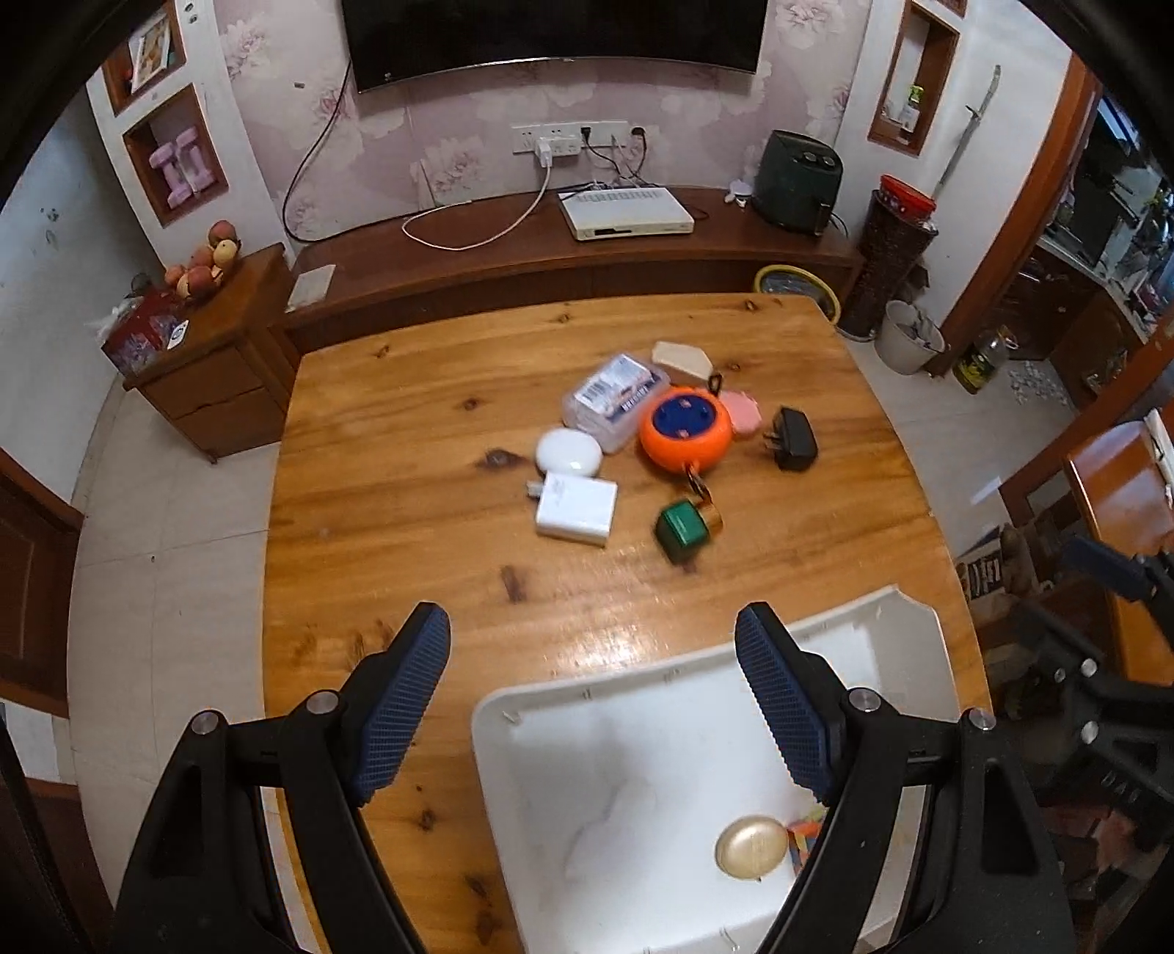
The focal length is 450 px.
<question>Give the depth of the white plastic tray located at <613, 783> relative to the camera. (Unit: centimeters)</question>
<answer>Around 26.7cm.</answer>
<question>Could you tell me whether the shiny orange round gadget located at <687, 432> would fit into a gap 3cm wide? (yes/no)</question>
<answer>No</answer>
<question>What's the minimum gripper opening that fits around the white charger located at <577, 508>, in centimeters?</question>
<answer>About 5.6cm across.</answer>
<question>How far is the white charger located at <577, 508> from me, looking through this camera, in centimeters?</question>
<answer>Close to 33.7cm.</answer>
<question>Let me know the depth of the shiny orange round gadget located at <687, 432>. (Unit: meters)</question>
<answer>It's 0.350m away.</answer>
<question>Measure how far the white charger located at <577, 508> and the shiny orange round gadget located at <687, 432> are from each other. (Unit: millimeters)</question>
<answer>Around 105mm, point to point.</answer>
